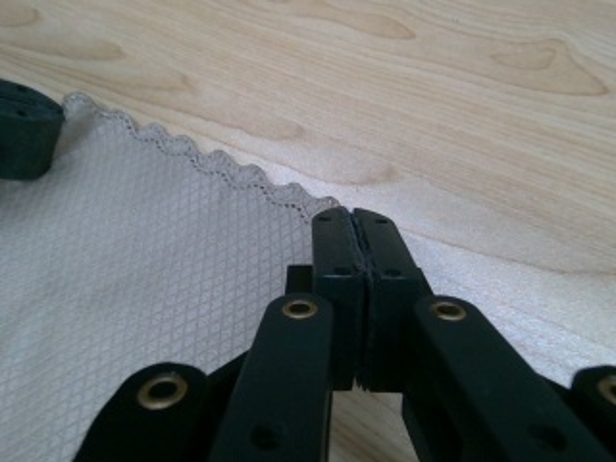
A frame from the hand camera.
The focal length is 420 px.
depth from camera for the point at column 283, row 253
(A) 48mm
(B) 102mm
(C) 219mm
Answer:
B
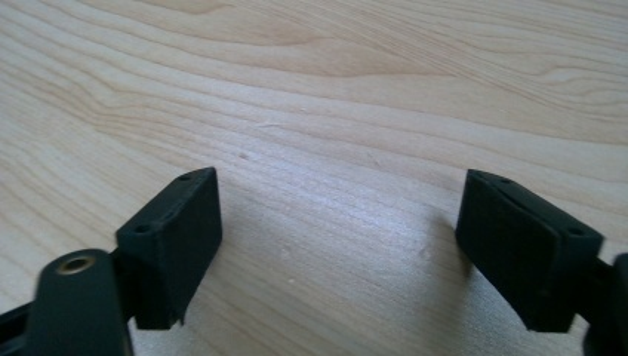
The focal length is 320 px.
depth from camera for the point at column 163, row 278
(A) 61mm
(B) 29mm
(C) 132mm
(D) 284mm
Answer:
A
